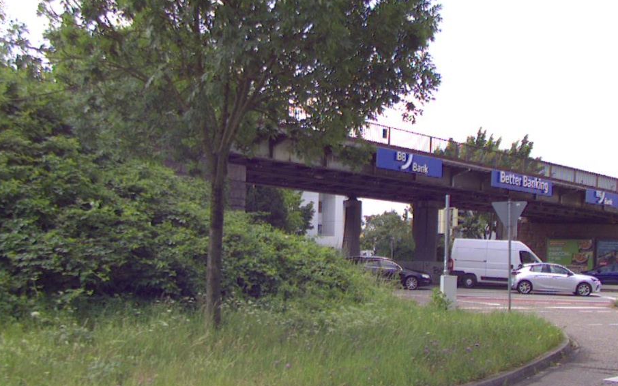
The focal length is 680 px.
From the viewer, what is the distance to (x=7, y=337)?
26.5 ft

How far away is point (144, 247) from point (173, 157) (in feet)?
5.42

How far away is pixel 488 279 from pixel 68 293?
2719cm

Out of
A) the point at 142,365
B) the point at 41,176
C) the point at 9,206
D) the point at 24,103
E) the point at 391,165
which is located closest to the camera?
the point at 142,365

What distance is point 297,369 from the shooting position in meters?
6.98

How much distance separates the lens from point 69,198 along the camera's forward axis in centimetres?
1183

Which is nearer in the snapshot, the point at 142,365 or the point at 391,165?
the point at 142,365

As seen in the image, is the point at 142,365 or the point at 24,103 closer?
the point at 142,365

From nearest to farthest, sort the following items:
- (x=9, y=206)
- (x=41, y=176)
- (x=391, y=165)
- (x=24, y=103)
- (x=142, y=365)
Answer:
(x=142, y=365), (x=24, y=103), (x=9, y=206), (x=41, y=176), (x=391, y=165)

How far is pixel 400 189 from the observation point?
1605 inches

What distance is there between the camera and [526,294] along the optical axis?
2906 cm

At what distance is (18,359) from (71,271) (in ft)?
9.00

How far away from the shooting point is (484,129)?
76.3 metres

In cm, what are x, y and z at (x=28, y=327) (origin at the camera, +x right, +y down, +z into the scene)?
(-376, 172, 880)

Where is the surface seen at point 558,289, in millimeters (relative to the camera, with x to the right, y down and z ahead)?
(11334, 4241, 30974)

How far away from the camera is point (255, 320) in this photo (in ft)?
34.7

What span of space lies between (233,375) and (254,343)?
8.53ft

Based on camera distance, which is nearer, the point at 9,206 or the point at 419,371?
the point at 419,371

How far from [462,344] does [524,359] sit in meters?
1.14

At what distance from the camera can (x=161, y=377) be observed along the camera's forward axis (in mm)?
7119

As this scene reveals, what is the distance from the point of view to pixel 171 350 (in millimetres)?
8620

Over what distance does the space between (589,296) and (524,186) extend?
1248 cm

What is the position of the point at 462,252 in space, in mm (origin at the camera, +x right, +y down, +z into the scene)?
(7797, 2978, 34759)
